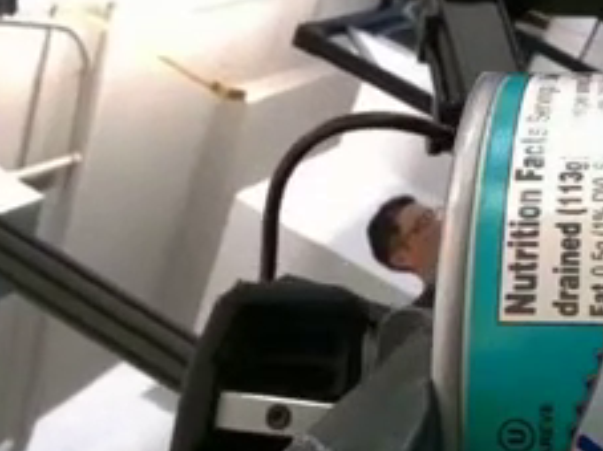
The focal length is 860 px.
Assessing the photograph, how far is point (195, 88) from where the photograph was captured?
3.765 metres

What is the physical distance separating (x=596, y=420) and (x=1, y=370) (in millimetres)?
4015

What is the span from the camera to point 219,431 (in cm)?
21.8

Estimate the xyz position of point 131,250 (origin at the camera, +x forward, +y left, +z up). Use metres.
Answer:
(4.056, 0.707, -0.109)

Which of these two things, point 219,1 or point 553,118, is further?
point 219,1

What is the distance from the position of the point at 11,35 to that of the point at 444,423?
123.62 inches

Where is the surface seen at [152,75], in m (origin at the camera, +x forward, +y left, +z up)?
(3.551, 0.544, 0.578)

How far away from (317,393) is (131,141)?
138.71 inches

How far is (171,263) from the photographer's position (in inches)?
169.90

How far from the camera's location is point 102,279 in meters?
0.681

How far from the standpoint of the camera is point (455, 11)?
42.0cm

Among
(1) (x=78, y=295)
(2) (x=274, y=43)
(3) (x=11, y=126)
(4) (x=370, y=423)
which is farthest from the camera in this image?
(2) (x=274, y=43)

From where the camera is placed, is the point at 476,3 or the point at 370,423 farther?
the point at 476,3

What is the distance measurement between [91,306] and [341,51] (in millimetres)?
1340

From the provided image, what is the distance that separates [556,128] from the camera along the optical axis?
0.097 m

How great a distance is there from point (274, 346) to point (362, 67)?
171.9cm

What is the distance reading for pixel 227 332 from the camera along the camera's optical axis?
0.725ft

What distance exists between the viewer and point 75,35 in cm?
316.6

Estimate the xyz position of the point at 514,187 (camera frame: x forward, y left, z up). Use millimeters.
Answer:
(93, -23, 4)

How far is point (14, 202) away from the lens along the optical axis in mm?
2945

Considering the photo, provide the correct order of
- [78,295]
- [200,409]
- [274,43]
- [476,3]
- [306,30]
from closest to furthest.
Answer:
[200,409]
[476,3]
[78,295]
[306,30]
[274,43]

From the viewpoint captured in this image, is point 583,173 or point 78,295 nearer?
point 583,173

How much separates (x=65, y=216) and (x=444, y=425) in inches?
143.79
